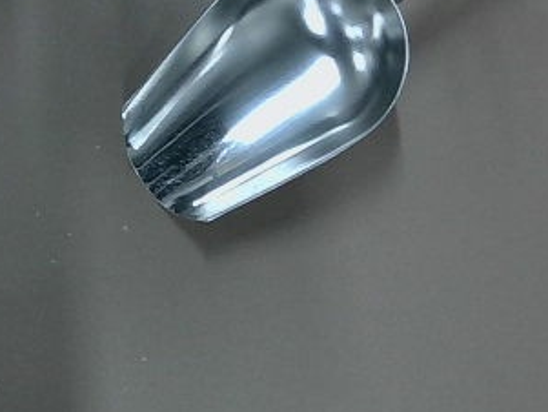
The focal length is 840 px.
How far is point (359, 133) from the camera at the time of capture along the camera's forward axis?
0.40 meters

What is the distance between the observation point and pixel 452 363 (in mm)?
427

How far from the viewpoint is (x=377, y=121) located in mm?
395

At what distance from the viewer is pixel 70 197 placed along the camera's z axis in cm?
41.7

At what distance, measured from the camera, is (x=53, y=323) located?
41.1 cm

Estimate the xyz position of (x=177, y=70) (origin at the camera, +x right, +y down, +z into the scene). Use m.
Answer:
(-0.047, -0.066, 0.404)

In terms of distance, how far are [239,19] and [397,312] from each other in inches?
6.47

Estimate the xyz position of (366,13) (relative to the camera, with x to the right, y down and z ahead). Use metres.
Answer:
(0.045, -0.092, 0.401)

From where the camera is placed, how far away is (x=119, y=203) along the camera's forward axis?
1.376 ft

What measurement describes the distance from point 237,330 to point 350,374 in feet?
0.19

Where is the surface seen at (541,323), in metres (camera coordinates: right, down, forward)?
(0.132, 0.057, 0.433)

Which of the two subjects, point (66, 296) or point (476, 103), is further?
point (476, 103)

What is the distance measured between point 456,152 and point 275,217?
99mm

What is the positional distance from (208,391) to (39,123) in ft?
0.51

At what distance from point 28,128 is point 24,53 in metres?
0.04

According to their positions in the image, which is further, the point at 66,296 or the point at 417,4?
the point at 417,4

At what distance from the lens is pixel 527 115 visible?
44.3cm

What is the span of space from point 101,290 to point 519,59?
24.7cm

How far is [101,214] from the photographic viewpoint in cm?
41.8

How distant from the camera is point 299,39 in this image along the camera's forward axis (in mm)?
413

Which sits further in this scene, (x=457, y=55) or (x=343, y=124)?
(x=457, y=55)
